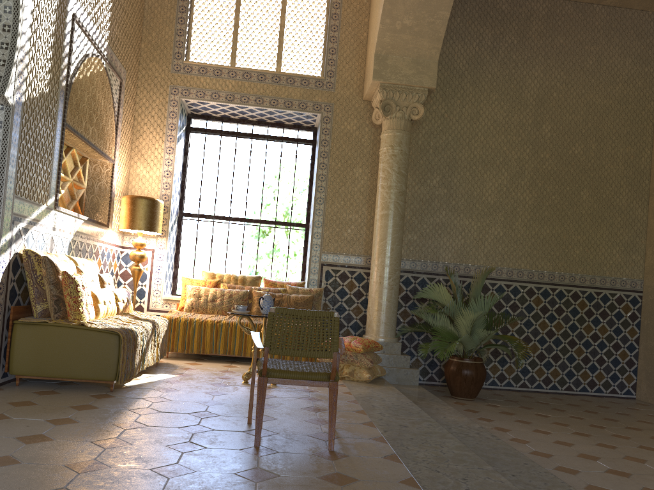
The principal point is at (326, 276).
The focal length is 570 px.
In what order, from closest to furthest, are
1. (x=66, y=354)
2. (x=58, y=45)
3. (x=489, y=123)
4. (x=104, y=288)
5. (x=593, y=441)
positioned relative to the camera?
1. (x=66, y=354)
2. (x=58, y=45)
3. (x=593, y=441)
4. (x=104, y=288)
5. (x=489, y=123)

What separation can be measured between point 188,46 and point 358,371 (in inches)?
294

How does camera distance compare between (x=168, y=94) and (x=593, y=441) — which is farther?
(x=168, y=94)

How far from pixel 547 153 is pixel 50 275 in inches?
388

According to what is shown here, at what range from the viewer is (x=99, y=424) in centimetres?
514

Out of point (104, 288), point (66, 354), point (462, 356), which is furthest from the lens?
point (462, 356)

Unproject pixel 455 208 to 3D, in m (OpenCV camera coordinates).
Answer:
(2.67, -1.41, 11.71)

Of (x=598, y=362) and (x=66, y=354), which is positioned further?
(x=598, y=362)

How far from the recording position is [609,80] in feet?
39.6

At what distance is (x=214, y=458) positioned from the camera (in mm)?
4424

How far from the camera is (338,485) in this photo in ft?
13.2

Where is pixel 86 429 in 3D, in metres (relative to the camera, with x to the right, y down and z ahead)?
(-2.11, 1.34, 4.96)

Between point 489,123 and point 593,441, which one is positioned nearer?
point 593,441

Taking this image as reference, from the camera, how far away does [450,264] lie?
38.3ft

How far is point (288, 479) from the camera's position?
4076 mm

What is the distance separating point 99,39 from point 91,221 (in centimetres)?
281

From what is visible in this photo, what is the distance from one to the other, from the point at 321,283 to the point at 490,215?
150 inches

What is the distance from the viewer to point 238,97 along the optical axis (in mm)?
11328

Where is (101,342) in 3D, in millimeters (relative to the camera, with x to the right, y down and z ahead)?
(-2600, 765, 6513)

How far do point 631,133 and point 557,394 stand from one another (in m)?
5.79

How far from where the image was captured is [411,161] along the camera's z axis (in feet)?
38.2

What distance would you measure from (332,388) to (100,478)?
207 centimetres

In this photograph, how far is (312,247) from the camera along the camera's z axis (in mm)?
11411
